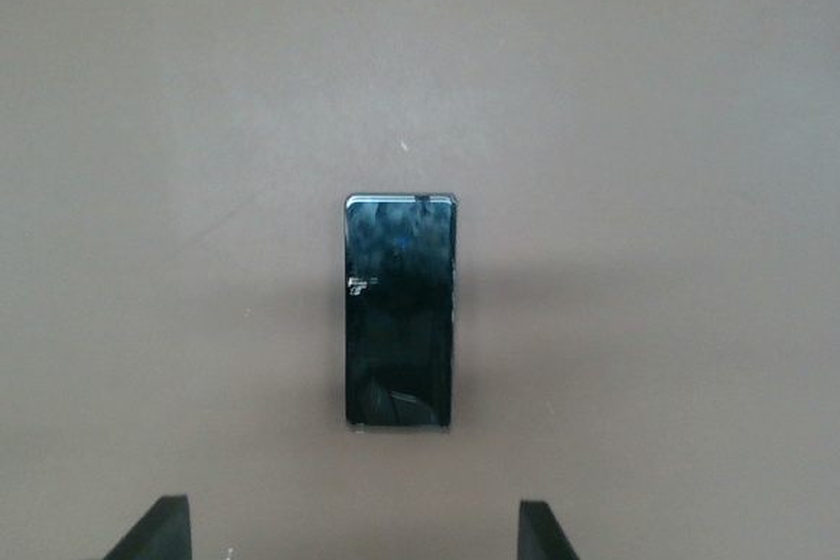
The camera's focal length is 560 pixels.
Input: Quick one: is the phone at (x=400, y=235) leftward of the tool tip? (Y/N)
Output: N.
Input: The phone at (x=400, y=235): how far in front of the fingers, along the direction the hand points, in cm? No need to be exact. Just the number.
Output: 19
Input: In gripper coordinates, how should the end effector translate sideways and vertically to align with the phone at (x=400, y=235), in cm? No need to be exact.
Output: 2 to the right, 8 up
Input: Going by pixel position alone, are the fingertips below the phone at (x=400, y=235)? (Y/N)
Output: Y.
